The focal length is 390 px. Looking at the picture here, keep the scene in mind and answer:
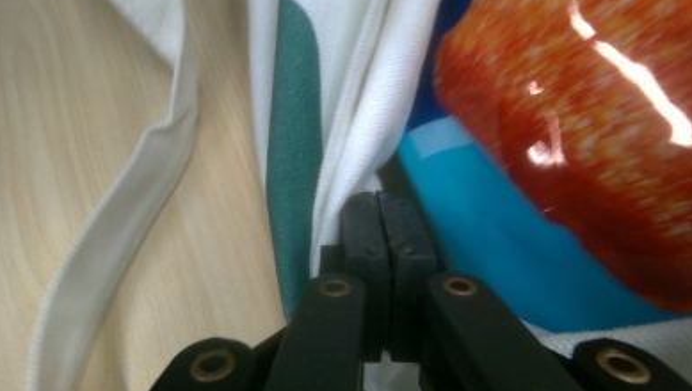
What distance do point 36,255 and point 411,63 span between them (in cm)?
15.3

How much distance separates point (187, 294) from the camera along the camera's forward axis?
13.7cm

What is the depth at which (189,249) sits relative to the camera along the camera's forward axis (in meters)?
0.141

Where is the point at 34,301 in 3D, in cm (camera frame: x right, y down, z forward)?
(-11.5, 3.9, 13.9)

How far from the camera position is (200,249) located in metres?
0.141

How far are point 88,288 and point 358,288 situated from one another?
0.394ft

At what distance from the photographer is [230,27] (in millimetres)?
162

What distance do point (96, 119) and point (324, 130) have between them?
0.099 m

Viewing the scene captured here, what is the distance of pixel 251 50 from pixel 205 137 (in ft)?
0.131

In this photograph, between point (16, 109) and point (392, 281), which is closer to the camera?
point (392, 281)

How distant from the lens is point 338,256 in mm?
88

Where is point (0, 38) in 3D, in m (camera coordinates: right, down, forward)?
(-0.151, -0.069, 0.165)

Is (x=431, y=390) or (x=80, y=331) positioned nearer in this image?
(x=431, y=390)

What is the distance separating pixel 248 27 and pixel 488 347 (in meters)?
0.153

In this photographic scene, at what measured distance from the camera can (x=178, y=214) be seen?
0.144 meters

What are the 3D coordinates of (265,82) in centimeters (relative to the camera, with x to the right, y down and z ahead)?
(-2.9, -4.1, 14.1)

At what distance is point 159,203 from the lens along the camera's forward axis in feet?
0.477

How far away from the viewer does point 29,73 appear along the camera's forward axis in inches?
6.32

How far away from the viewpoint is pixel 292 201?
0.117m

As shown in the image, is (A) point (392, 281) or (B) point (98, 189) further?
(B) point (98, 189)
